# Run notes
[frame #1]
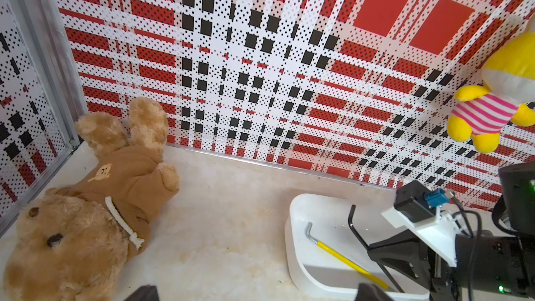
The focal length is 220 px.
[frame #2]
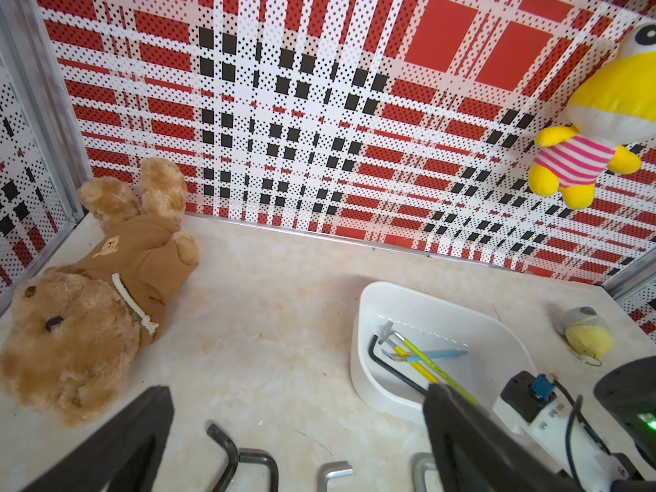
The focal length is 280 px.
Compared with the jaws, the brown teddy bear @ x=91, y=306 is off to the left.
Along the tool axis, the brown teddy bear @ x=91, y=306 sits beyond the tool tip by 15.0 cm.
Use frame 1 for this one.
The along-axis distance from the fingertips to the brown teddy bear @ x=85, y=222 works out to 13.7 cm.
